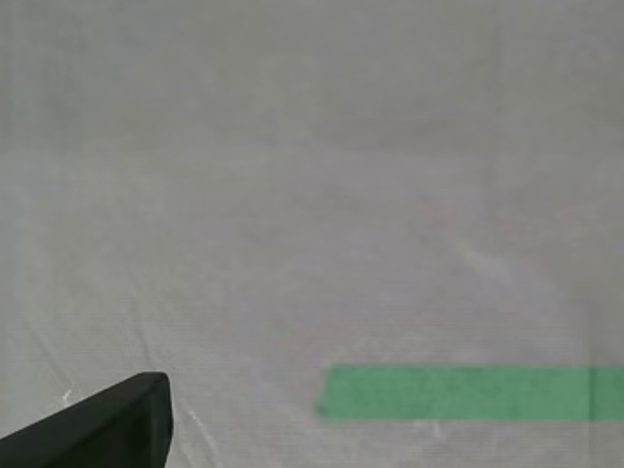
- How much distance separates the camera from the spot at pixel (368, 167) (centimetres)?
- About 24.4 cm.
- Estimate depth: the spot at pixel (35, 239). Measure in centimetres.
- About 25.0 cm.
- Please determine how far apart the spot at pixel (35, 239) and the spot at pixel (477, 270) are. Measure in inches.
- About 6.2 in.
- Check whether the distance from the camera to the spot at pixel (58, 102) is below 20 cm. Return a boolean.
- False
